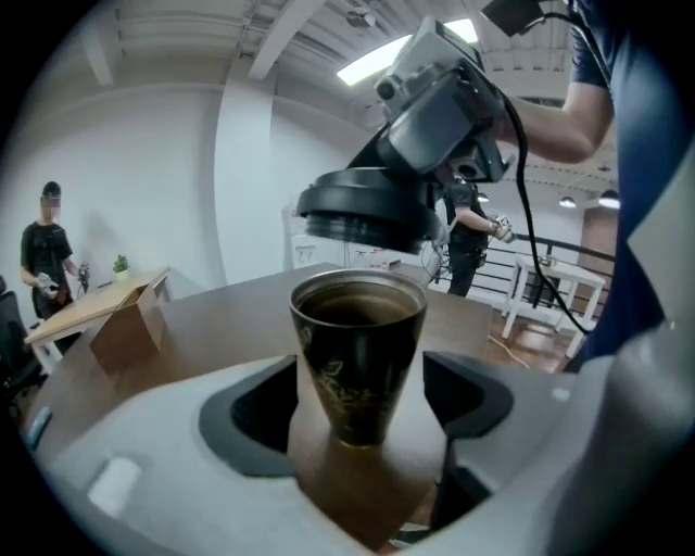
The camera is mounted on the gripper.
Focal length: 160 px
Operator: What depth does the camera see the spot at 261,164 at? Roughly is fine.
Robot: around 127 centimeters
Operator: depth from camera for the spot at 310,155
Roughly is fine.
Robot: around 172 centimeters
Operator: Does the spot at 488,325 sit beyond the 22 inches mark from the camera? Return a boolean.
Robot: false
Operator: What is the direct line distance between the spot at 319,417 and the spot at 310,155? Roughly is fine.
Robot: around 233 centimeters
